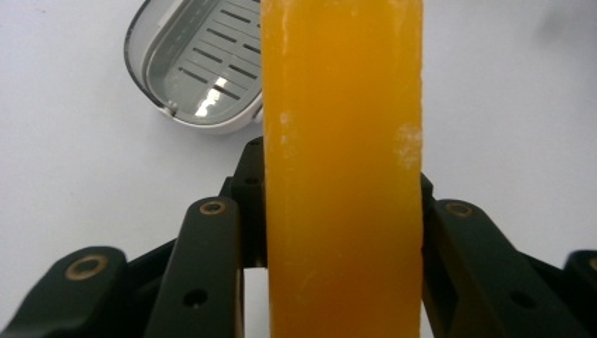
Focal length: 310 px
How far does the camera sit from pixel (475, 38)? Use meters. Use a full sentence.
The camera sees pixel (475, 38) at a depth of 0.24 m.
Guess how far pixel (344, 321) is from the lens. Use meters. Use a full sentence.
The depth of pixel (344, 321) is 0.07 m.
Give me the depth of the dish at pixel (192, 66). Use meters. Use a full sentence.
The camera's distance to the dish at pixel (192, 66) comes out to 0.19 m.
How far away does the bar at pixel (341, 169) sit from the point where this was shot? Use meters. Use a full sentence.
In this image, the depth of the bar at pixel (341, 169) is roughly 0.07 m.
